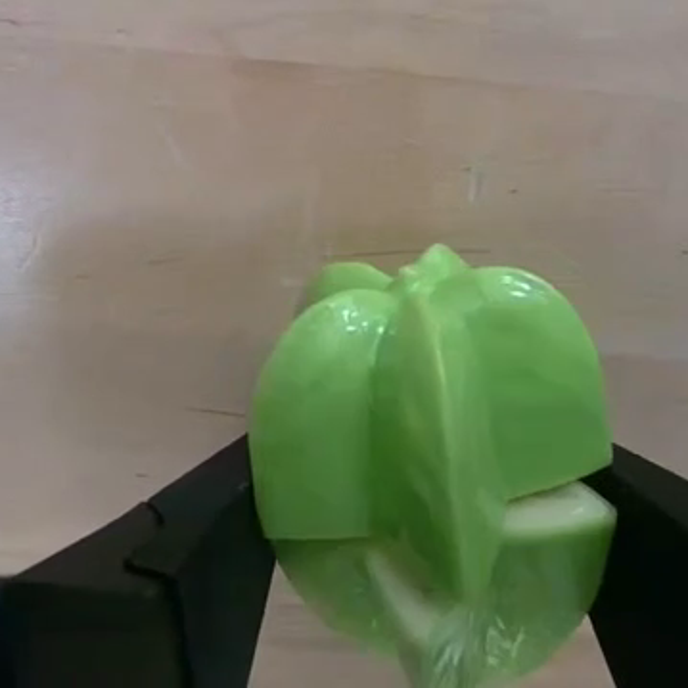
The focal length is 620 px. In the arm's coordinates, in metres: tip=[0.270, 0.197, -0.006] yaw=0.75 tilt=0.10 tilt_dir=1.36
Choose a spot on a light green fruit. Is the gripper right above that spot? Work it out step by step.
Light green fruit: at (426, 458)
Going straight down, the gripper lands at: (429, 457)
Error right in the picture ≈ -0.005 m
Error up in the picture ≈ 0.015 m
Picture right, in the arm's axes = (cos(yaw), sin(yaw)) = (cos(0.75), sin(0.75)) = (0.732, 0.682)
Picture up, in the arm's axes = (-sin(yaw), cos(yaw)) = (-0.682, 0.732)
Move = error right · picture right + error up · picture up = -0.005 · (0.732, 0.682) + 0.015 · (-0.682, 0.732) = (-0.014, 0.008) m
New position = tip + move = (0.270, 0.197) + (-0.014, 0.008) = (0.256, 0.205) m
Length of the move = √((-0.014)² + 0.008²) = 0.016 m
Lined up (within 0.02 m)? 0.016 < 0.02, so yes
